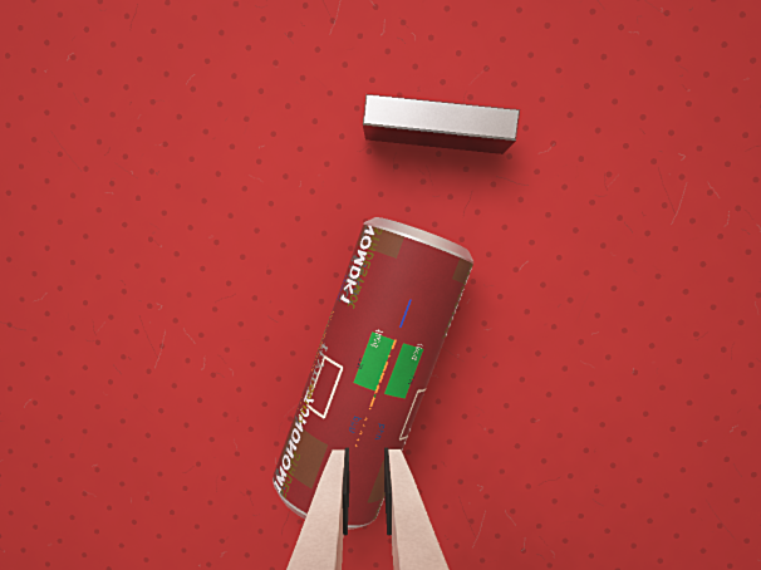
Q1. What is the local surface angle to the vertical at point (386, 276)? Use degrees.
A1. 71

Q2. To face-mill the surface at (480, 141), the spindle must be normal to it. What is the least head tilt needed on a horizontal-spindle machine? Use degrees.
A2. 2

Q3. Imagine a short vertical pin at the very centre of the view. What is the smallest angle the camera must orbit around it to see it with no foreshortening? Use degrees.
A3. 88

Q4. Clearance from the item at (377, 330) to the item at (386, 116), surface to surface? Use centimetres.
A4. 4

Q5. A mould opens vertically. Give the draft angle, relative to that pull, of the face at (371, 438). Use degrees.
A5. 70

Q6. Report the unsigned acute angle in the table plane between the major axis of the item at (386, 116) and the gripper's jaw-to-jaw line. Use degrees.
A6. 7

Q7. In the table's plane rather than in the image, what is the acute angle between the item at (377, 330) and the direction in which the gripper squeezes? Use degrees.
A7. 70

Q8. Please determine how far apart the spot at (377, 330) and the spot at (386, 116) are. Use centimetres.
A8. 10

